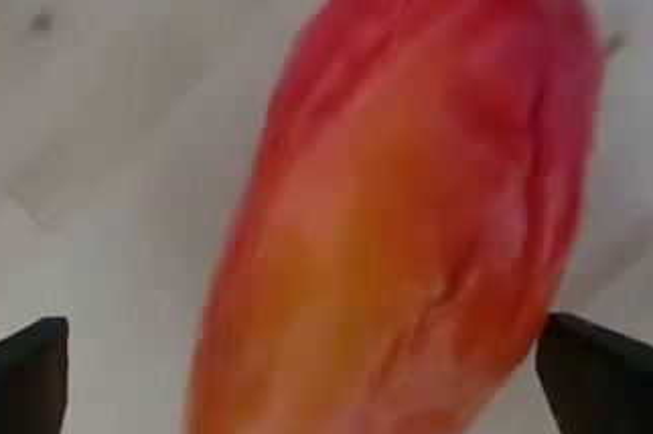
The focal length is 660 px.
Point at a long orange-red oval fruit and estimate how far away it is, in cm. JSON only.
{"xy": [404, 228], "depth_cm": 9.0}
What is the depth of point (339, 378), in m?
0.099
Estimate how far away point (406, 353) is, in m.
0.096
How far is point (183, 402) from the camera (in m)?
0.163
